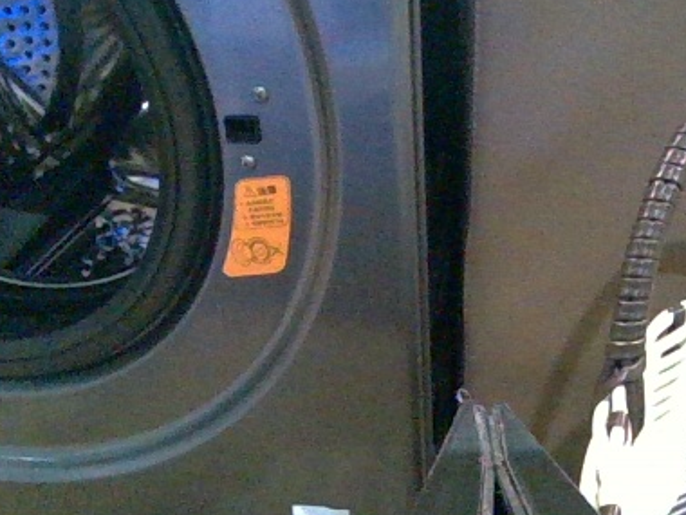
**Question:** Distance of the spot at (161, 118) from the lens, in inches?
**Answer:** Estimated at 15.0in.

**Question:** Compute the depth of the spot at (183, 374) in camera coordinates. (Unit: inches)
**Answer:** Looks like 18.4in.

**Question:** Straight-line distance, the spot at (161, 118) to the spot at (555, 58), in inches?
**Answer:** Close to 8.0in.

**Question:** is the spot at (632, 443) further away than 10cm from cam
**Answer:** Yes.

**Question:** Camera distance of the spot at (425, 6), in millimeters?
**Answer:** It's about 353mm away.

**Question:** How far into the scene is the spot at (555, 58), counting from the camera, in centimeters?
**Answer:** It's 34.5cm away.

